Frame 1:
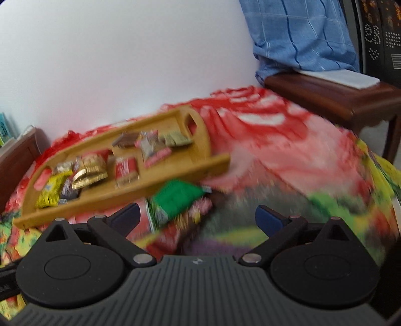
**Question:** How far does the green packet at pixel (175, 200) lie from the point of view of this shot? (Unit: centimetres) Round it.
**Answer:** 18

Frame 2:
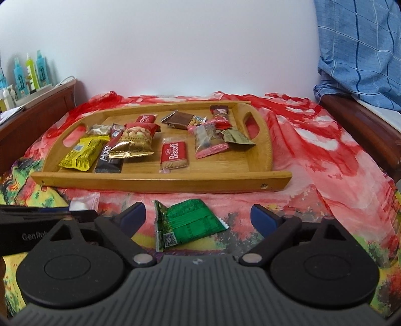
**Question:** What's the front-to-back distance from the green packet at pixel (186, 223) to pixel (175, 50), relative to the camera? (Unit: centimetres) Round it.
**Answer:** 40

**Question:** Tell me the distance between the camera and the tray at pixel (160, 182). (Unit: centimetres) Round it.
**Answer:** 20

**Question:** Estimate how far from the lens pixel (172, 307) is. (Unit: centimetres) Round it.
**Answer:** 4

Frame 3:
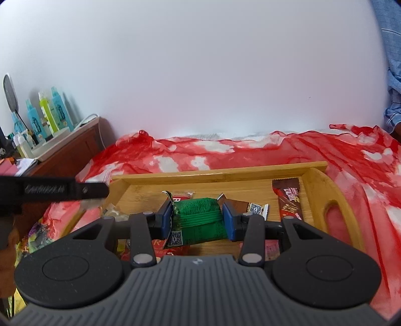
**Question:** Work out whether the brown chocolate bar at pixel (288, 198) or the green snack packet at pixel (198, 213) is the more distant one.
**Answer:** brown chocolate bar

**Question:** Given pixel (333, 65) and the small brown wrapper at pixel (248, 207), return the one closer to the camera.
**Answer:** small brown wrapper at pixel (248, 207)

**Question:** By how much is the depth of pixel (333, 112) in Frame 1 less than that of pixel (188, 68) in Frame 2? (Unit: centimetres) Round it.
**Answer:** 29

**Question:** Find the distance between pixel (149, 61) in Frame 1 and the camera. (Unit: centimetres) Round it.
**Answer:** 57

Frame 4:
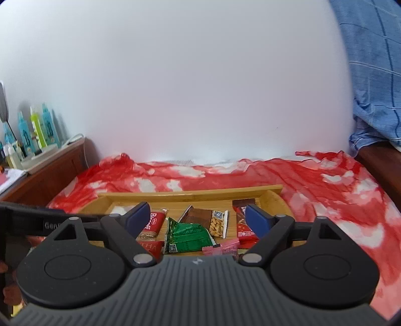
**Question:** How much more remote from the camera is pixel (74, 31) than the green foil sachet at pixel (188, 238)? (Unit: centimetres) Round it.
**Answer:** 26

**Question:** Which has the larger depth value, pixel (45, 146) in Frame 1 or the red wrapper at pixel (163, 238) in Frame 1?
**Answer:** pixel (45, 146) in Frame 1

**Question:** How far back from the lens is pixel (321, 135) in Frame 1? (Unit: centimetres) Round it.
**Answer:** 27

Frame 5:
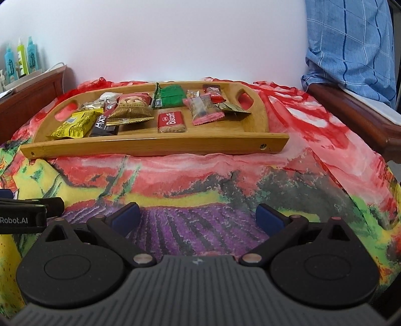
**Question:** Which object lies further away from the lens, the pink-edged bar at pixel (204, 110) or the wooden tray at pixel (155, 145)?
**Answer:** pink-edged bar

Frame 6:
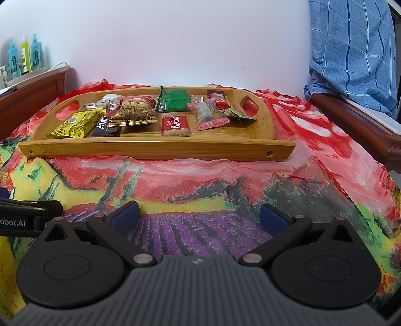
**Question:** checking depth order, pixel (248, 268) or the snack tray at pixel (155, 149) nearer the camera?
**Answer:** pixel (248, 268)

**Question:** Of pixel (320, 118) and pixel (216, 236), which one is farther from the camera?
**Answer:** pixel (320, 118)

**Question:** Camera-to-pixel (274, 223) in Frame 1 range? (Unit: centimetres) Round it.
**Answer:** 10

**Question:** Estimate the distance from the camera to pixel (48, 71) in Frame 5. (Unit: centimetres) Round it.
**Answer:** 46

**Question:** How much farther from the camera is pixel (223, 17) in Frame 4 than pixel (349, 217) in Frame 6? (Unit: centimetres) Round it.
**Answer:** 27

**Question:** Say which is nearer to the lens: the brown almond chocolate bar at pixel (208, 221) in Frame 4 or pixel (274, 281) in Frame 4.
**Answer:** pixel (274, 281) in Frame 4

